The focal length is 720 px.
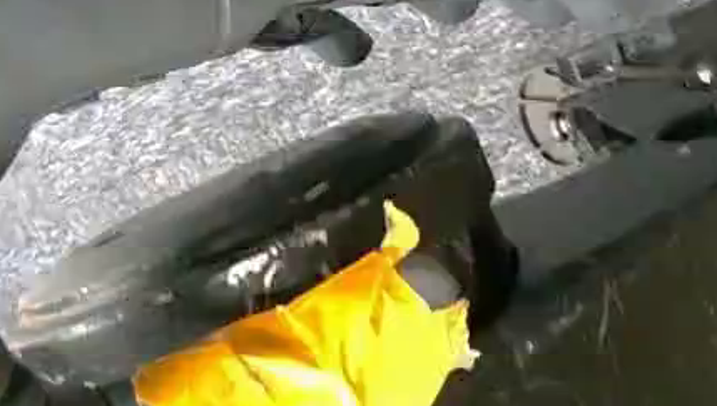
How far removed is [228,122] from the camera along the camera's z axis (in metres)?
0.821

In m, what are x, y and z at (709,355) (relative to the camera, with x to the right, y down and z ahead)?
(0.081, 0.036, 0.157)

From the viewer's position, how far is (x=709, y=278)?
0.159 meters

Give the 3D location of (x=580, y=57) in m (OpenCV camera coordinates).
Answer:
(0.182, -0.119, 0.566)

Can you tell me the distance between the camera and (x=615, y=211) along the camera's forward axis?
16.9 cm

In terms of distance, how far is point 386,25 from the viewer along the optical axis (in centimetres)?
66.4

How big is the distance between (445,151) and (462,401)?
0.157 feet

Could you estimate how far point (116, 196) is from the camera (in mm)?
970

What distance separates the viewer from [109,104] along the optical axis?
0.912m

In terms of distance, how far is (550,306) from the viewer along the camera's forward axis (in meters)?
0.138

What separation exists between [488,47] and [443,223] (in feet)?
1.667

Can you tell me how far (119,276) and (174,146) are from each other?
0.774m

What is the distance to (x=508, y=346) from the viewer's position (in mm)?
131

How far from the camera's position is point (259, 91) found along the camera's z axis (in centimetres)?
77.9

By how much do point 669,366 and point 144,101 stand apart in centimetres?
80.7

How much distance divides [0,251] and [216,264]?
115.5cm

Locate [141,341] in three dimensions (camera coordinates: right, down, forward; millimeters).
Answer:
(-34, 22, 120)
